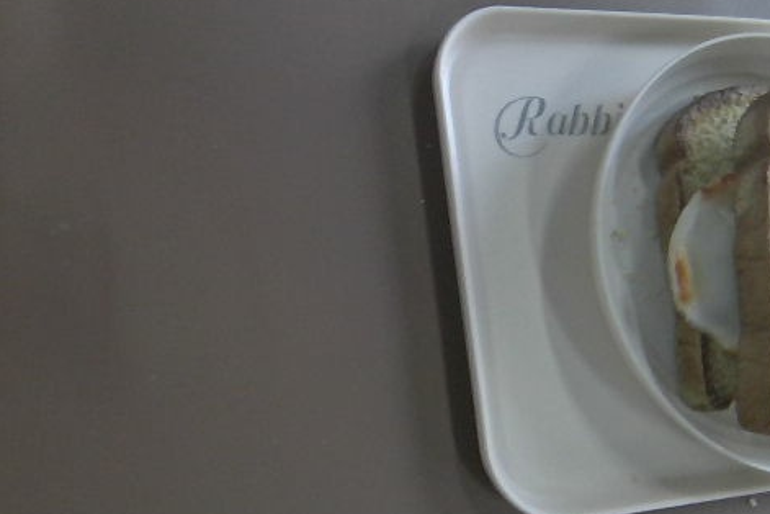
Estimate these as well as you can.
**Question:** What is the distance between the camera and the white egg?
**Answer:** 32 cm.

